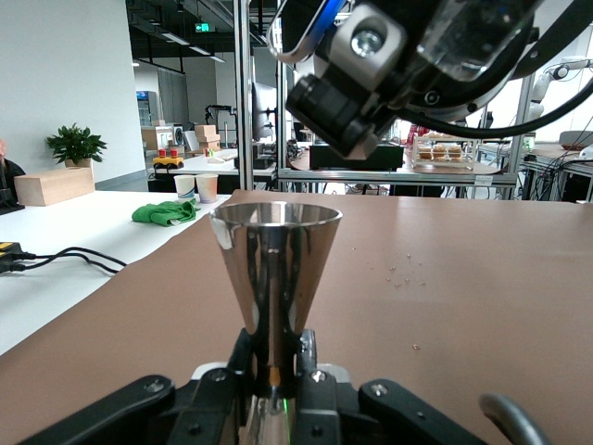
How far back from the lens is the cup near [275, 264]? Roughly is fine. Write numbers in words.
Eleven centimetres.

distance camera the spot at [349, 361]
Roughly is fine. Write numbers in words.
Forty centimetres.

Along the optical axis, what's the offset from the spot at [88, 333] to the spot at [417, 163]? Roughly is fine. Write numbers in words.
One hundred fifty-seven centimetres.

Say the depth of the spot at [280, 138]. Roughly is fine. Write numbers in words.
One hundred ninety-two centimetres.

